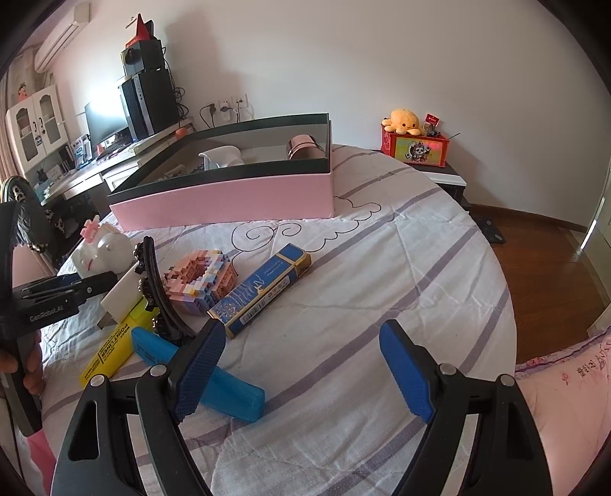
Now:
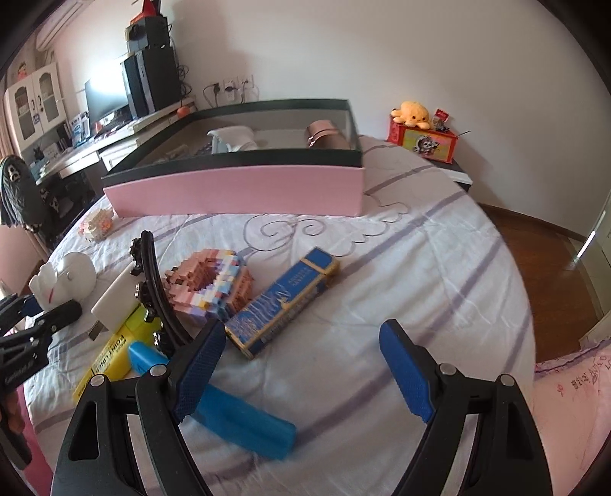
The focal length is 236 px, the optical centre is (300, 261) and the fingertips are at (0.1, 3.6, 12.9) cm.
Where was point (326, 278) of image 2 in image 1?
[297, 269]
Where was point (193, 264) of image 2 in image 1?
[186, 262]
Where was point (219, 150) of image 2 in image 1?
[210, 168]
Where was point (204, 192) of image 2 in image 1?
[197, 204]
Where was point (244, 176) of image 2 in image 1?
[230, 189]
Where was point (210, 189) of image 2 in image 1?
[202, 202]
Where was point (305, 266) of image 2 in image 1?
[278, 260]
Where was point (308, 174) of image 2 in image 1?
[283, 183]
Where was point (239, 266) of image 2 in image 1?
[223, 261]
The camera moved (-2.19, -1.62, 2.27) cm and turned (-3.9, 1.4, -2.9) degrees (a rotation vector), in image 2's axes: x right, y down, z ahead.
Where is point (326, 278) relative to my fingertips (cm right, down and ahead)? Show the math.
Match in image 1: (297, 269)
Lens distortion: small
With the camera's turn undone = (297, 269) rotated by (3.9, -1.4, 2.9) degrees = (291, 253)
Shift in x = 291 - 326 = -35 px
Pixels from centre = 291 - 300 = -9 px
Depth = (focal length * move right - pixels from centre * move ahead) / shift = (236 * (-2.19) - (-9) * 2.27) / (-35) = (-516.84 - (-20.43)) / (-35) = -496.41 / (-35) = 14.2 cm
Right of the camera = (x - centre x) * depth / focal length = (326 - 300) * 14.2 / 236 = 1.6 cm
Down from the camera = (y - centre y) * depth / focal length = (278 - 261) * 14.2 / 236 = 1.0 cm
From the fingertips = (right, down, depth) - fingertips = (1.6, 1.0, 14.2) - (0.1, 3.6, 12.9) = (1.5, -2.6, 1.3) cm
Would closing now pinch that exact spot? no
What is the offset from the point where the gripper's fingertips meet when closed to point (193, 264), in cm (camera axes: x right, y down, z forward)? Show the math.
Match in image 1: (186, 262)
Lens distortion: small
With the camera's turn undone = (186, 262) rotated by (3.9, -1.4, 2.9) degrees = (179, 240)
Shift in y = 240 - 264 = -24 px
Pixels from centre = 240 - 261 = -21 px
Depth = (focal length * move down - pixels from centre * move ahead) / shift = (236 * (-1.62) - (-21) * 2.27) / (-24) = (-382.32 - (-47.67)) / (-24) = -334.65 / (-24) = 13.9 cm
Right of the camera ≈ -6.8 cm
Down from the camera ≈ 0.2 cm
From the fingertips = (right, down, depth) - fingertips = (-6.8, 0.2, 13.9) - (0.1, 3.6, 12.9) = (-6.9, -3.4, 1.0) cm
Would closing now pinch that exact spot? no
